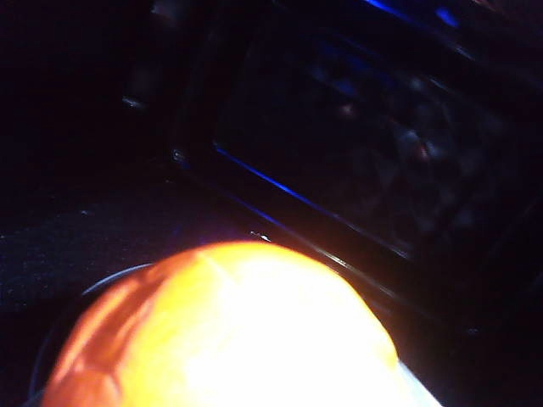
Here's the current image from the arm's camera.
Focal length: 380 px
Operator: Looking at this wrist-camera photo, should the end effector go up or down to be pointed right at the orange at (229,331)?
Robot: Up
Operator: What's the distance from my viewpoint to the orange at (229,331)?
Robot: About 7.2 centimeters
